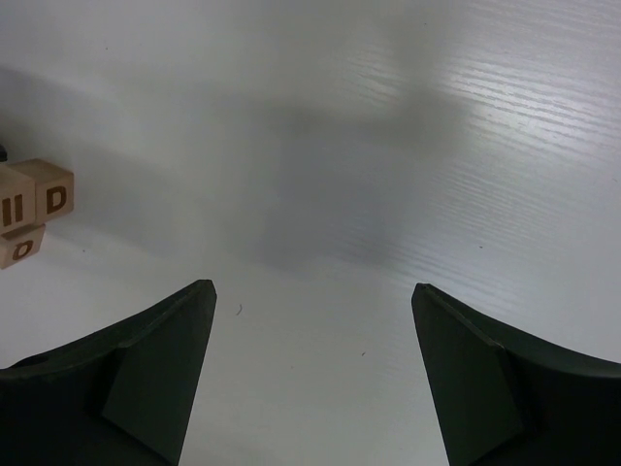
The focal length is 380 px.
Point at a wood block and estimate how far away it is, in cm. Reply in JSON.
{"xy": [17, 203], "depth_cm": 22.3}
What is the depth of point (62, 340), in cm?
32.9
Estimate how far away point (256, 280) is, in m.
0.25
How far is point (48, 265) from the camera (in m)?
0.30
